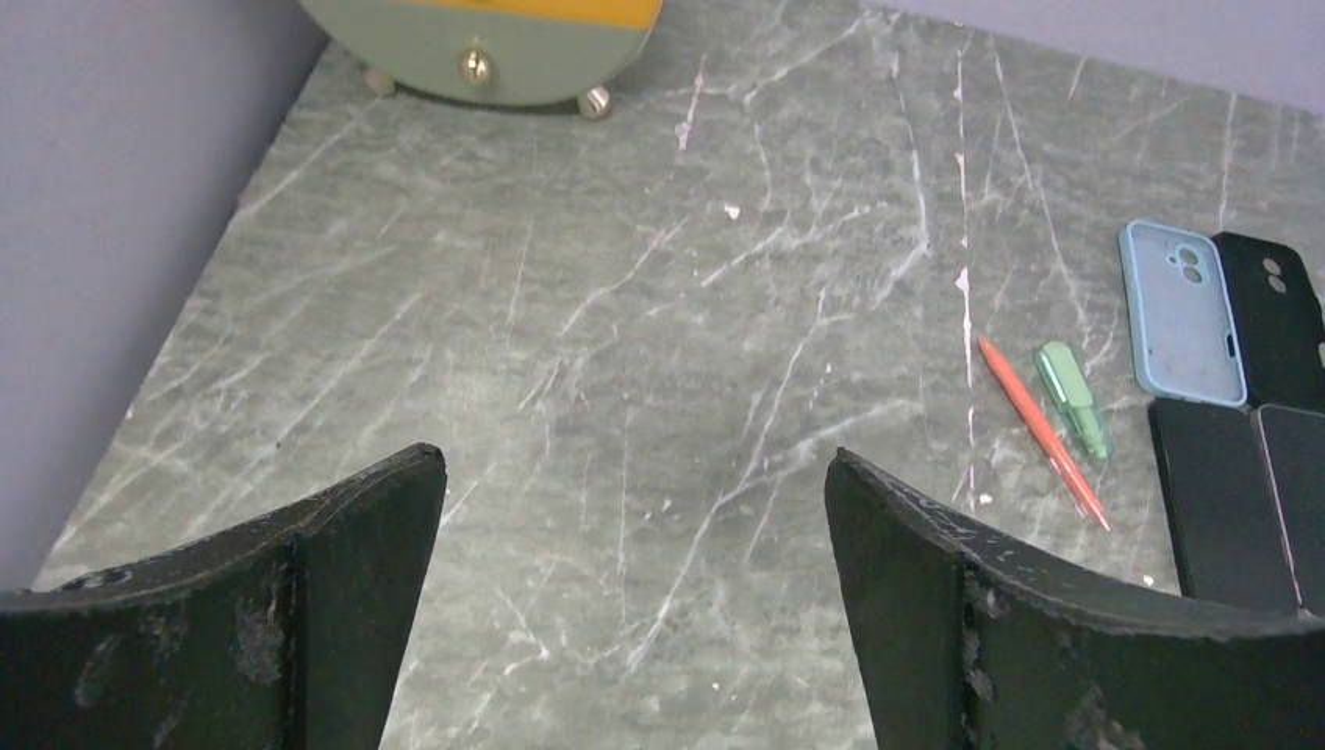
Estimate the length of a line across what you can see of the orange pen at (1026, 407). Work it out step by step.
Actual size ≈ 14.6 cm
Edges: (980, 337), (1108, 530)
Size in the image = √((1108 − 980)² + (530 − 337)²) = 232 px
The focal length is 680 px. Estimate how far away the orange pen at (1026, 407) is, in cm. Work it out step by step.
Depth = focal length × actual size ÷ size in the image = 680 × 14.6 ÷ 232 = 42.8 cm
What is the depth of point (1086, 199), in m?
0.55
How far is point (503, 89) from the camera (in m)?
0.47
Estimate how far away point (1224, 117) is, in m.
0.61
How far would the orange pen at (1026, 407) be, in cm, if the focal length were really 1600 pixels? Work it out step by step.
Depth = focal length × actual size ÷ size in the image = 1600 × 14.6 ÷ 232 = 100.7 cm
